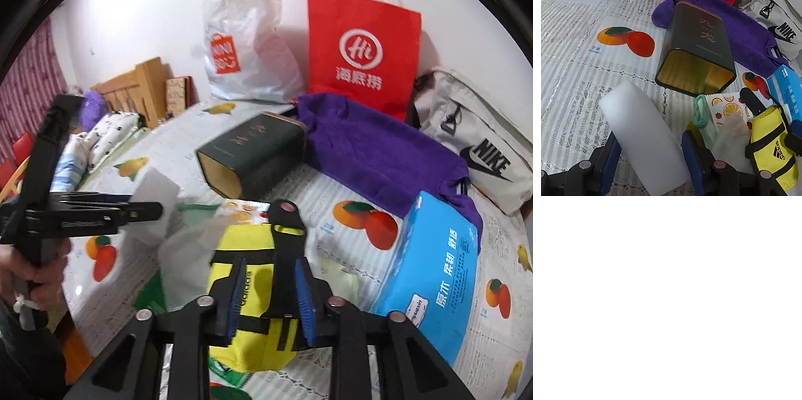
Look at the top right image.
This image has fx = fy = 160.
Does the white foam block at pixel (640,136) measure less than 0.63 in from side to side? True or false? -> False
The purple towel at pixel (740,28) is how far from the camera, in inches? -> 14.2 in
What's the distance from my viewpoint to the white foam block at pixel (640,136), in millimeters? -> 98 mm
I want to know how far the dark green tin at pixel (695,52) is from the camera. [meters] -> 0.147 m
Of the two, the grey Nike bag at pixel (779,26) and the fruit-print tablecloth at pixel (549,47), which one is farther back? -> The grey Nike bag
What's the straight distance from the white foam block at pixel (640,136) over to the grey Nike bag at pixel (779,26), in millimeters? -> 526 mm
